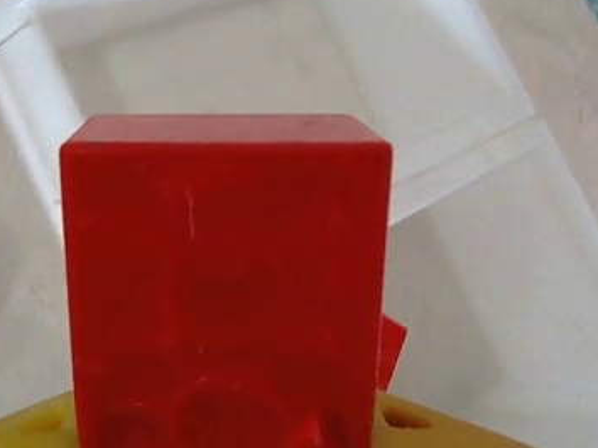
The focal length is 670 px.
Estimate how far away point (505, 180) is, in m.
0.261
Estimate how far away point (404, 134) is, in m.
0.314
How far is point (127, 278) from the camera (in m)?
0.063
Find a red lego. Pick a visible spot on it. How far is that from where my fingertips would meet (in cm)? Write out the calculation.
Where the fingertips would meet: pixel (225, 430), depth ~ 9.3 cm
Red lego: pixel (225, 235), depth ~ 6.2 cm
Ahead = object depth - fingertip depth = 6.2 - 9.3 = -3.1 cm
Right of the fingertips ~ -0.1 cm
Down from the fingertips ~ -3.0 cm
Distance = sqrt(ahead**2 + right**2 + down**2) = sqrt((-3.1)**2 + (-0.1)**2 + (-3.0)**2) = 4.3 cm
